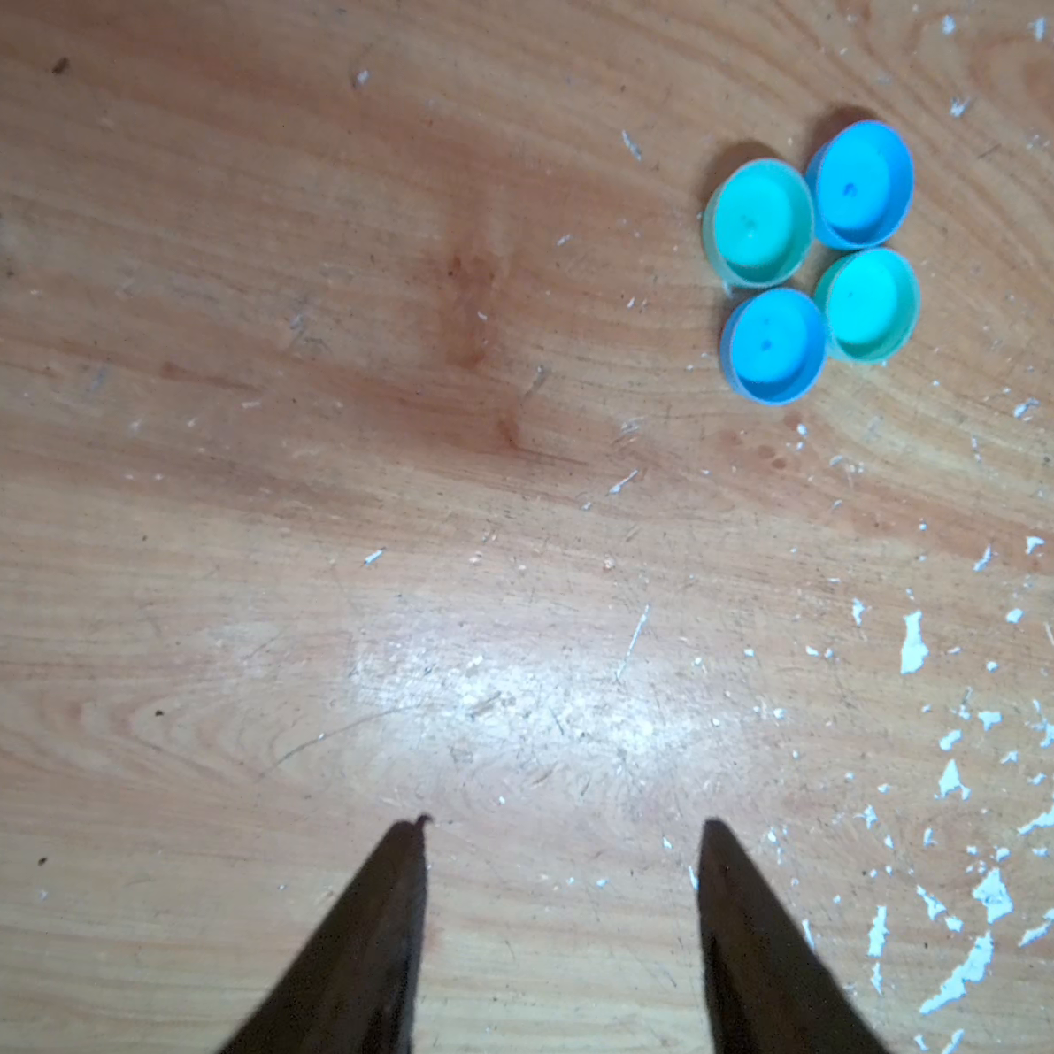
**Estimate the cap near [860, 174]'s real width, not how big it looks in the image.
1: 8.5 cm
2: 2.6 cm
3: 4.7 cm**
2: 2.6 cm

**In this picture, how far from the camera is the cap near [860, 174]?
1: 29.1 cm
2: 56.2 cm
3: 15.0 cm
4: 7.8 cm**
3: 15.0 cm

